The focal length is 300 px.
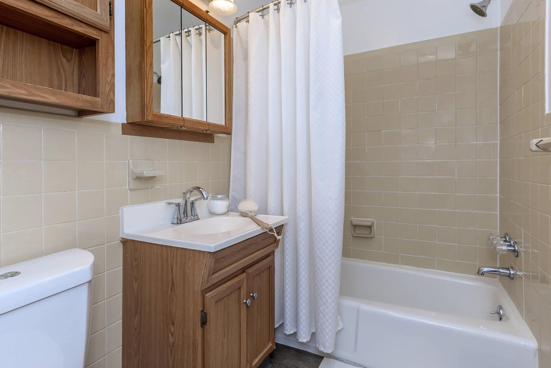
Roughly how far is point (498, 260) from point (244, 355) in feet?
5.76

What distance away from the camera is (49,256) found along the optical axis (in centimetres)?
98

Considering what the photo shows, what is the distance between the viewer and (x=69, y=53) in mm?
1053

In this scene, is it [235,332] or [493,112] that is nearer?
[235,332]

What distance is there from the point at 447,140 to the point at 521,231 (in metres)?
0.82

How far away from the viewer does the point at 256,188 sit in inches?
76.3

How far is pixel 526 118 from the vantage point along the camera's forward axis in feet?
4.77

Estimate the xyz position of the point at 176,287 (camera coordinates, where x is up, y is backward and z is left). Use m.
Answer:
(-0.41, -1.19, 0.40)

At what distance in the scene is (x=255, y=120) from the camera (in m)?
1.88

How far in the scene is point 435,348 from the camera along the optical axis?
1603 mm

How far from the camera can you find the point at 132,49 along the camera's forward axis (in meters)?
1.26

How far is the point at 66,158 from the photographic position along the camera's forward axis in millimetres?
1069

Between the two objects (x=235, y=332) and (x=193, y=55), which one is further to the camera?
(x=193, y=55)

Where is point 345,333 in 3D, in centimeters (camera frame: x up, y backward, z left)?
(-86, -181, -40)

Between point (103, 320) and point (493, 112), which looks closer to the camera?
point (103, 320)

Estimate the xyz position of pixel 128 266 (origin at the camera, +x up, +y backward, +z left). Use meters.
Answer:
(-0.36, -1.30, 0.65)

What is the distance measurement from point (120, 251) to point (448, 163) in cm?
214

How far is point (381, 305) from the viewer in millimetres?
1772

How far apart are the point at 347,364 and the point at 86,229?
1.57m

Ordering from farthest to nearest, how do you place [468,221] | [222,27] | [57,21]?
[468,221] → [222,27] → [57,21]

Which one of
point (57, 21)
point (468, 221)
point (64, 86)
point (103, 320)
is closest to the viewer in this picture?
point (57, 21)

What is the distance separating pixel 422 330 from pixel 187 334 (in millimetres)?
1193

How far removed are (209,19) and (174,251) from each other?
1320 mm
